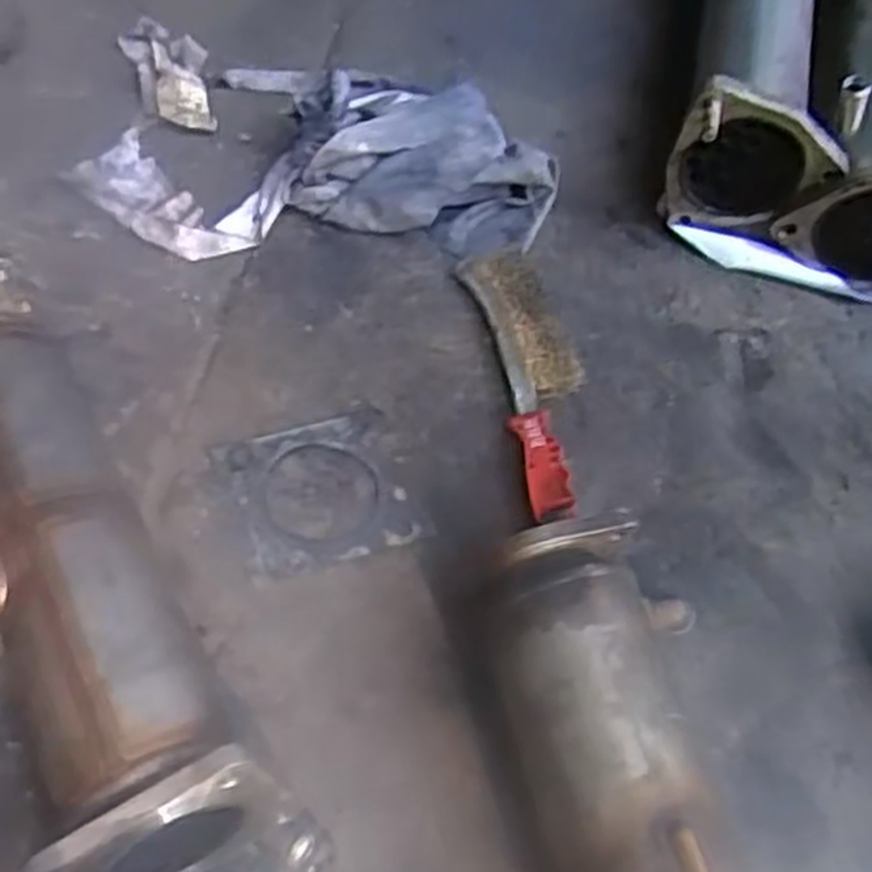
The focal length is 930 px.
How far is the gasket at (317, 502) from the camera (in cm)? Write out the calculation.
Edges: (231, 509), (395, 464)
Real size across the view ≈ 10.9 cm
Size in pixels = sqrt((395 - 231)^2 + (509 - 464)^2) = 170 px
Distance from the camera = focal length * real size / size in pixels = 930 * 10.9 / 170 = 59.6 cm
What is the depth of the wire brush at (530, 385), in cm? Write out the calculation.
Edges: (490, 255), (572, 515)
Real size across the view ≈ 18.6 cm
Size in pixels = sqrt((572 - 490)^2 + (515 - 255)^2) = 273 px
Distance from the camera = focal length * real size / size in pixels = 930 * 18.6 / 273 = 63.4 cm
